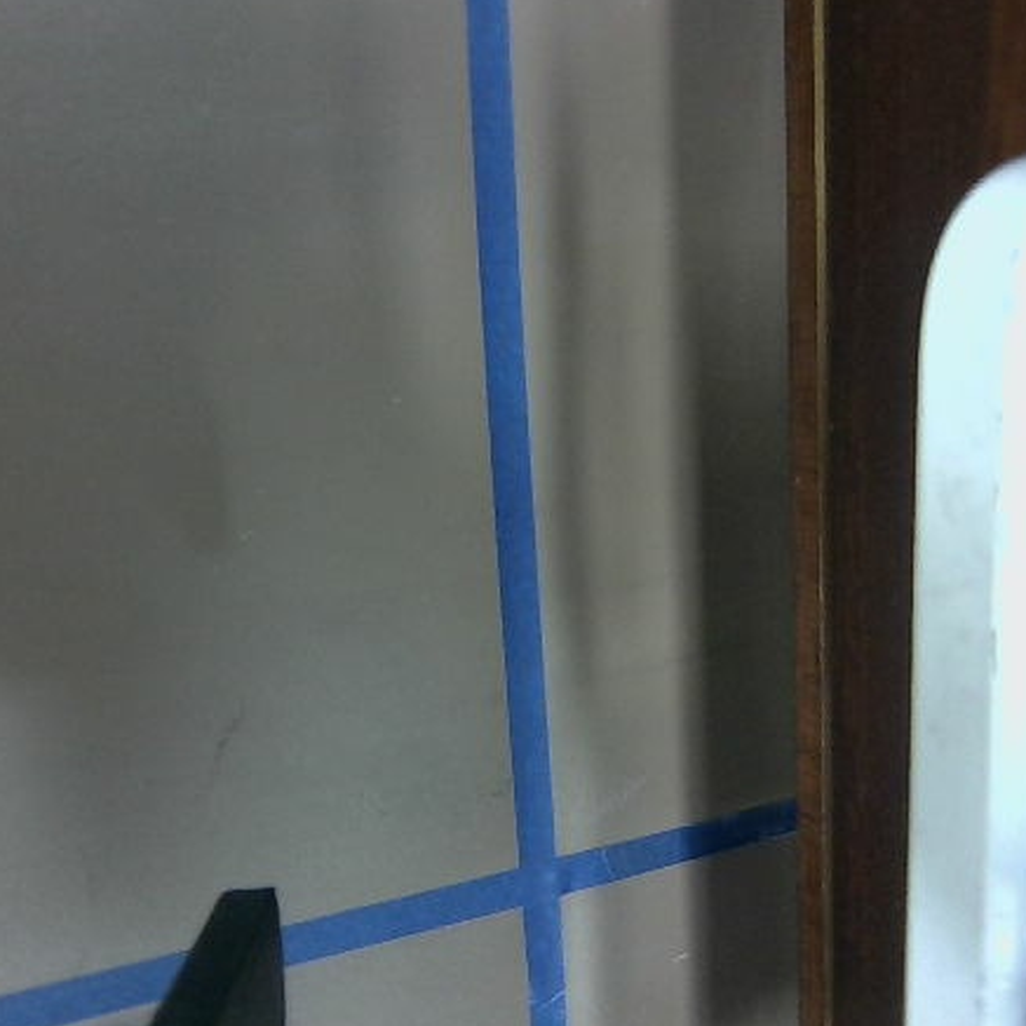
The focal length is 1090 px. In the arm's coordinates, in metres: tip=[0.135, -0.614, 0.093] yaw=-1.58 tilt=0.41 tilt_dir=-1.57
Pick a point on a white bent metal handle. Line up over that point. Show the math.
White bent metal handle: at (1017, 240)
Where the gripper would land: (409, 729)
Gap right in the image ≈ 0.032 m
Gap up in the image ≈ 0.091 m
Image right, in the arm's axes = (cos(yaw), sin(yaw)) = (cos(-1.58), sin(-1.58)) = (-0.009, -1.000)
Image up, in the arm's axes = (-sin(yaw), cos(yaw)) = (1.000, -0.009)
Move = gap right × image right + gap up × image up = 0.032 × (-0.009, -1.000) + 0.091 × (1.000, -0.009) = (0.091, -0.033) m
New position = tip + move = (0.135, -0.614) + (0.091, -0.033) = (0.226, -0.647) m
Distance to move = √(0.091² + (-0.033)²) = 0.097 m
Already lined up (within 0.02 m)? 0.097 ≥ 0.02, so no
